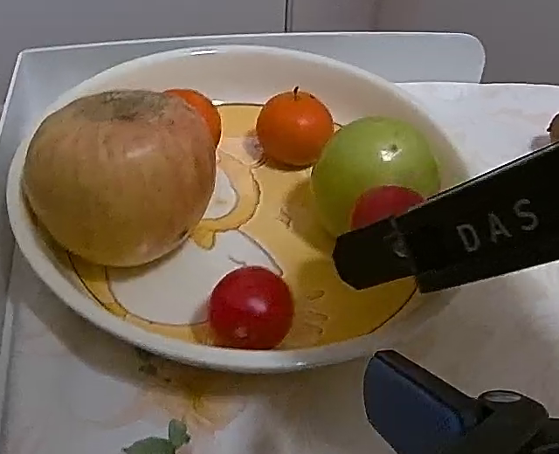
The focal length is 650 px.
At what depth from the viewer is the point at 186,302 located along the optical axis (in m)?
0.251

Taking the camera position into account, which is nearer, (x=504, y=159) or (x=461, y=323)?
(x=461, y=323)

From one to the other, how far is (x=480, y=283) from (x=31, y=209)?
19.3cm

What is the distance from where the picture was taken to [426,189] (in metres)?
0.257

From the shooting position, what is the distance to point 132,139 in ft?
0.724

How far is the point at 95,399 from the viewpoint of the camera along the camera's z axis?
0.717ft

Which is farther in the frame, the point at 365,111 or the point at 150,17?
the point at 150,17

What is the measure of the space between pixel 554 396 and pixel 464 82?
8.46 inches

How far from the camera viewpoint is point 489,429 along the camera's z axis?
9.4 centimetres

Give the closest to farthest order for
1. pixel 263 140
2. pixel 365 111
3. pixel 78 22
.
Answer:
1. pixel 263 140
2. pixel 365 111
3. pixel 78 22

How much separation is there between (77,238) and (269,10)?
3.737 feet

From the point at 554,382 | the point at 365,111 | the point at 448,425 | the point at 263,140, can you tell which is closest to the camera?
the point at 448,425

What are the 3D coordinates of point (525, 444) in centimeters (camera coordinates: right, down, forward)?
(3.7, 3.1, 8.8)

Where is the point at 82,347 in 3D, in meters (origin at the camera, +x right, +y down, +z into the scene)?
(-0.072, 0.046, 0.232)

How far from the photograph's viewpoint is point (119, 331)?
203 mm

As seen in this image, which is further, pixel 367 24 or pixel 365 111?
pixel 367 24

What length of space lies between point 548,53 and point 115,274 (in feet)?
2.248

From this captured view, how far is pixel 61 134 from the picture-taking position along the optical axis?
0.223 m

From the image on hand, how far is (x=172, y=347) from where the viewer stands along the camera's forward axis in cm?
20.1

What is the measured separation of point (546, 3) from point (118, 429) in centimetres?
74.1

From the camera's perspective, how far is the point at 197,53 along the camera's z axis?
0.336 meters

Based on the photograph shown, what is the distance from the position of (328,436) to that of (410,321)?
0.049 meters

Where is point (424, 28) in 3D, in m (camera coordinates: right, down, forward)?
(0.268, -0.348, 1.110)
